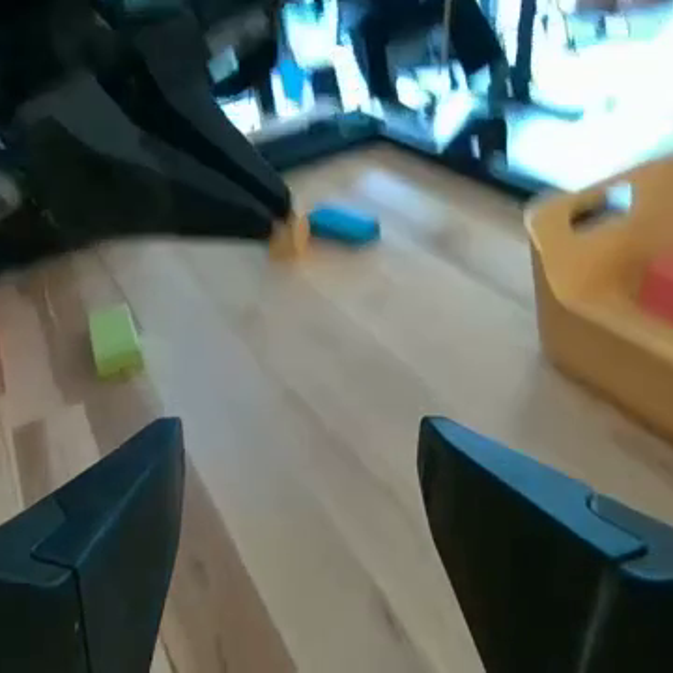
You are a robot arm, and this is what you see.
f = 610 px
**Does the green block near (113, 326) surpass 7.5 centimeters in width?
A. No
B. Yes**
A

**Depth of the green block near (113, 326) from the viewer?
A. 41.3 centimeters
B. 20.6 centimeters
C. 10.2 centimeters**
A

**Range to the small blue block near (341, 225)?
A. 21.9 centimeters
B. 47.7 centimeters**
B

